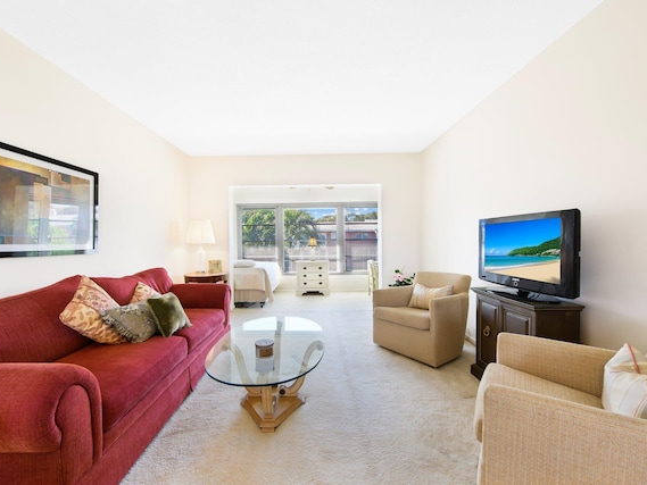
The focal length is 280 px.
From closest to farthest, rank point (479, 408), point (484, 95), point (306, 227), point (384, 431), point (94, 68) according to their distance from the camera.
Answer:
point (479, 408) → point (384, 431) → point (94, 68) → point (484, 95) → point (306, 227)

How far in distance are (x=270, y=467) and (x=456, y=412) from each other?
1270 mm

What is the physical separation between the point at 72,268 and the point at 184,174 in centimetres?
239

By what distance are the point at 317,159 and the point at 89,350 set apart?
365 centimetres

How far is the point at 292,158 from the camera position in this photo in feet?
14.5

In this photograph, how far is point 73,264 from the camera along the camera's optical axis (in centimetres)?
226

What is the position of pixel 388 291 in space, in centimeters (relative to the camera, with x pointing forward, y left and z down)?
(313, -70, 54)

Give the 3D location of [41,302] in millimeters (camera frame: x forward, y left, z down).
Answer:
(1645, 1737, 371)

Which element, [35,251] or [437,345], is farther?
[437,345]

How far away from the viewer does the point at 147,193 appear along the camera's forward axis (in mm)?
3296

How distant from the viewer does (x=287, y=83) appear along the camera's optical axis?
7.92 ft

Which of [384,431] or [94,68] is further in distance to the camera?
[94,68]

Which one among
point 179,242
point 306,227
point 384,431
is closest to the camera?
point 384,431

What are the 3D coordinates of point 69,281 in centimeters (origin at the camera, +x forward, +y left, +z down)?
(194, 183, 28)

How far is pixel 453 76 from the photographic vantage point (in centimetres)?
242

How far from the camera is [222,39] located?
1873mm

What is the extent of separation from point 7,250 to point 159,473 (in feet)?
5.60

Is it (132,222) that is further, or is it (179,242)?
(179,242)

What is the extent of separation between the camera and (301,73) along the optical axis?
7.46ft

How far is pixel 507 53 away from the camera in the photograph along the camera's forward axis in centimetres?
215

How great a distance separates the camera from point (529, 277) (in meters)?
2.07

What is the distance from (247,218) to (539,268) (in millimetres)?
5644

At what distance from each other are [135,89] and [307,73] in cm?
156
